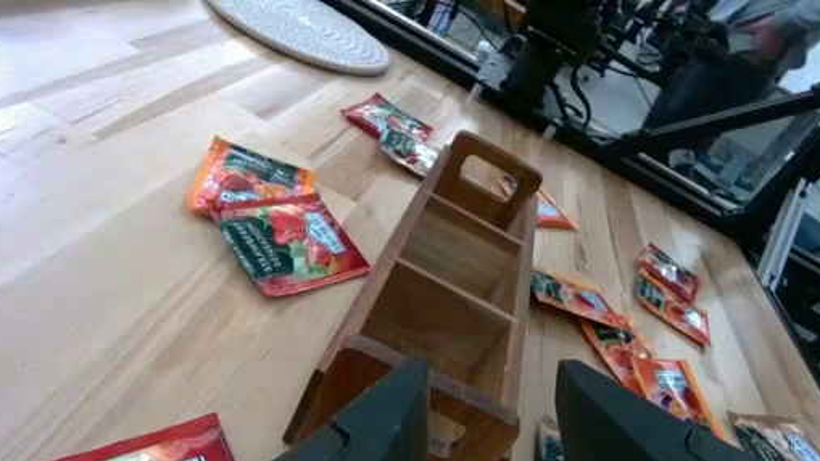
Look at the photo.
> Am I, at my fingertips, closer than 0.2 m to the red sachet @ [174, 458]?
yes
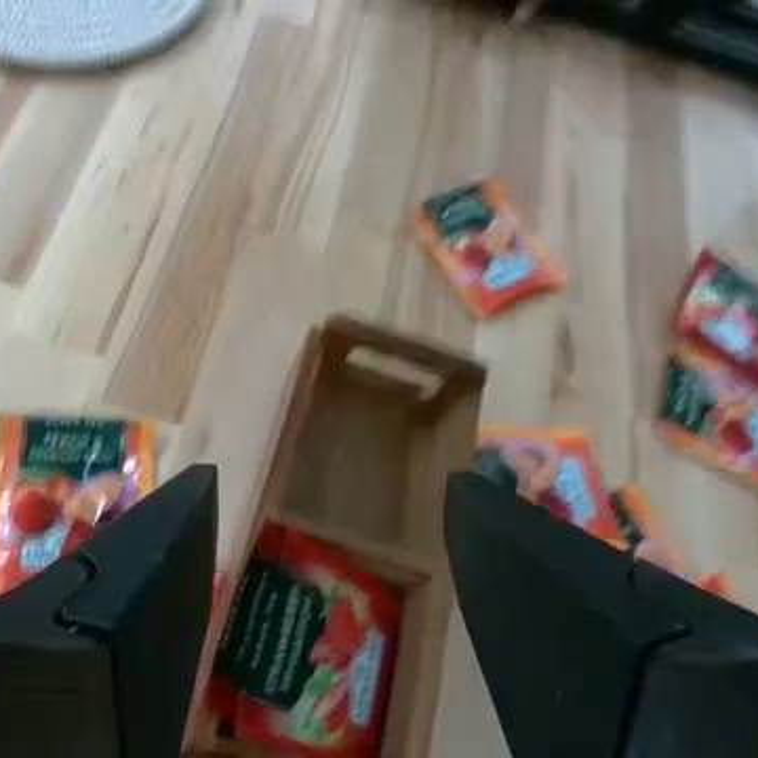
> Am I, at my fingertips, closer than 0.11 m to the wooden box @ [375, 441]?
no
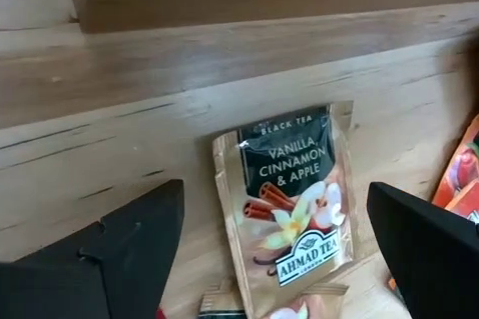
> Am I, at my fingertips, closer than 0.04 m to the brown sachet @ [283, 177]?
yes
